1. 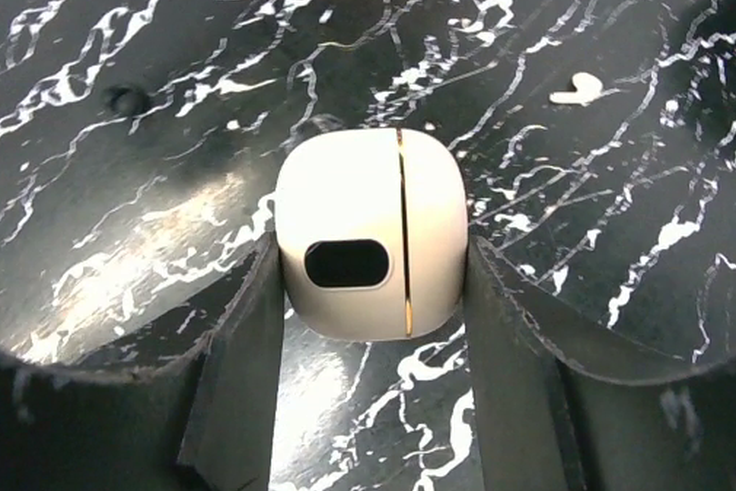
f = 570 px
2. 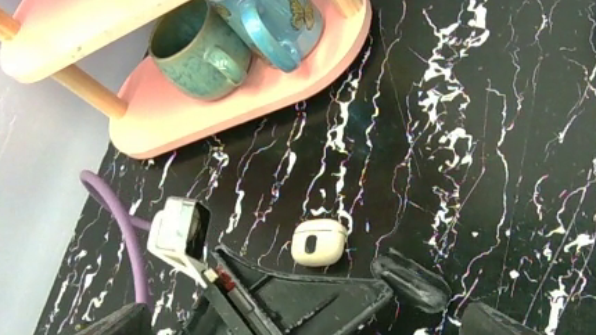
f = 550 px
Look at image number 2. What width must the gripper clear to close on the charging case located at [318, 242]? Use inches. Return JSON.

{"result_in": 2.1}

